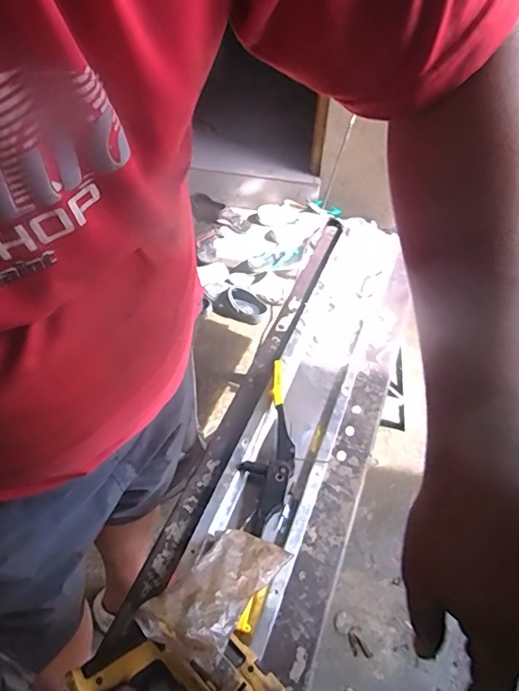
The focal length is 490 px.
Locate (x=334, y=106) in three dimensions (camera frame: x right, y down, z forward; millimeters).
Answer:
(261, -838, 1711)

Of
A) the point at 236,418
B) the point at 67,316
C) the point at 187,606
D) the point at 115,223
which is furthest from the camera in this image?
the point at 236,418

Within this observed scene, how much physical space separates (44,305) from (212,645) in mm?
459

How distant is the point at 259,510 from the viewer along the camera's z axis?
2.472 ft

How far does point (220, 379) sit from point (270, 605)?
38.19 inches

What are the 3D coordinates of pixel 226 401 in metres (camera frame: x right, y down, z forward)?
(-0.103, 0.176, 1.535)

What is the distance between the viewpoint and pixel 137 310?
0.327 meters

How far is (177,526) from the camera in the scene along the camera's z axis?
75.7 cm

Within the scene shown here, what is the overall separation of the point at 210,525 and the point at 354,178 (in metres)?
1.554

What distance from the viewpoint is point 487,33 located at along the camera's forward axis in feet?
0.761

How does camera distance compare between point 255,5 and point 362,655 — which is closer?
point 255,5

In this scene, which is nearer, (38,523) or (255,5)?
(255,5)

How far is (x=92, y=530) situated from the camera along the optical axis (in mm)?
605

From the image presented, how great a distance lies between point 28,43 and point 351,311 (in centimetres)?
98.3

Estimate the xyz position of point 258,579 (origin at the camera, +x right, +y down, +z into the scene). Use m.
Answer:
(-0.002, 0.305, 0.637)

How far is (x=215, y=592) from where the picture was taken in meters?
0.585

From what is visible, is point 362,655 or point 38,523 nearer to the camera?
point 38,523

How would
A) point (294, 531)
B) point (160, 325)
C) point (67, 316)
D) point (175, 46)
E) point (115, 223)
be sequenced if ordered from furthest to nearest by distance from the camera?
1. point (294, 531)
2. point (160, 325)
3. point (67, 316)
4. point (115, 223)
5. point (175, 46)

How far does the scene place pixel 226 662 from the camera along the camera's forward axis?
0.588m

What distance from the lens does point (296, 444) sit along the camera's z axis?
83.7 cm

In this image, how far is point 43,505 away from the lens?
20.03 inches

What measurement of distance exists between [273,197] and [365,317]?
41.74 inches

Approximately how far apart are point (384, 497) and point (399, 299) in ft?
1.808
